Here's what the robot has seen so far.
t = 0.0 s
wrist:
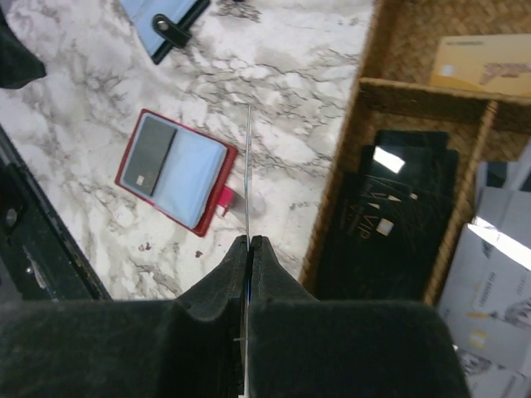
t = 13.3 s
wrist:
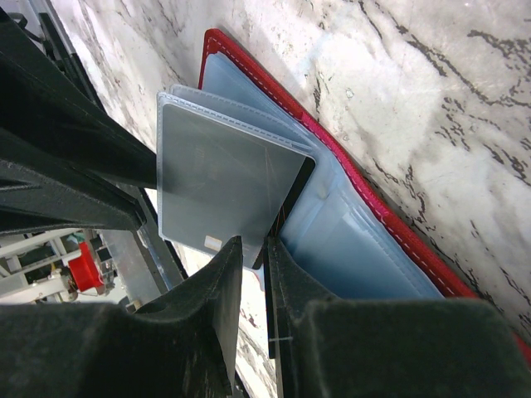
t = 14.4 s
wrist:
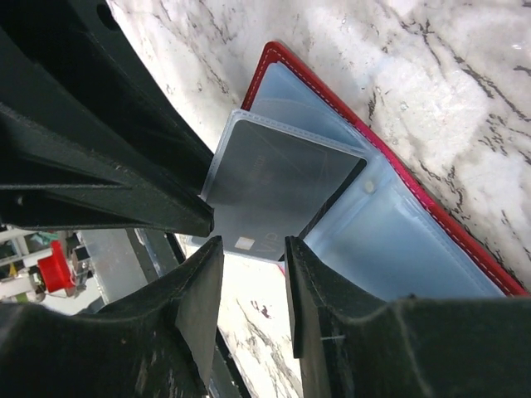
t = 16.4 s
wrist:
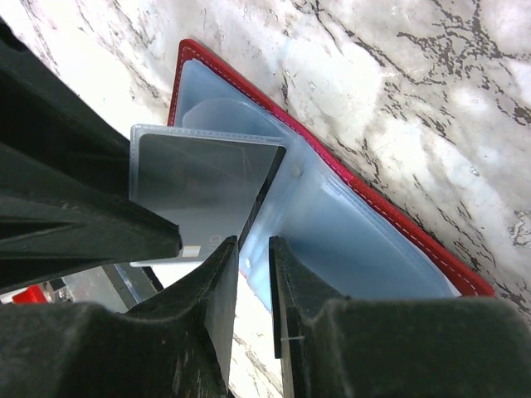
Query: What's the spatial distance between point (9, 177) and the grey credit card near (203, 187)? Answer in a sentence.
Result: The grey credit card near (203, 187) lies at a distance from point (9, 177) of about 6.2 cm.
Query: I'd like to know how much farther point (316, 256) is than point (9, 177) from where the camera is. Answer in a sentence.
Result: The additional distance from the camera to point (316, 256), beyond point (9, 177), is 5.8 cm.
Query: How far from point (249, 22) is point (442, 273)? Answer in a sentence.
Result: The segment joining point (442, 273) and point (249, 22) has a length of 11.5 cm.
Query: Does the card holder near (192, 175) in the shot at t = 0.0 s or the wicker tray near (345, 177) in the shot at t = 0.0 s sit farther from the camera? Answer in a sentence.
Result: Out of the card holder near (192, 175) in the shot at t = 0.0 s and the wicker tray near (345, 177) in the shot at t = 0.0 s, the one further from the camera is the card holder.
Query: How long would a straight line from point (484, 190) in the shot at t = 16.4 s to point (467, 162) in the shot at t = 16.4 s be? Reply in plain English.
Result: Straight-line distance, point (484, 190) in the shot at t = 16.4 s to point (467, 162) in the shot at t = 16.4 s: 0.9 cm.
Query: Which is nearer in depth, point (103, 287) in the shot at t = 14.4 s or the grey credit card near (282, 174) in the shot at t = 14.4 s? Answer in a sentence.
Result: Between point (103, 287) in the shot at t = 14.4 s and the grey credit card near (282, 174) in the shot at t = 14.4 s, the one closer to the camera is the grey credit card near (282, 174) in the shot at t = 14.4 s.
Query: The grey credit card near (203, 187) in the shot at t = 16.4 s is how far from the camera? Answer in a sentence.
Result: The z-distance from the camera to the grey credit card near (203, 187) in the shot at t = 16.4 s is 13.0 cm.
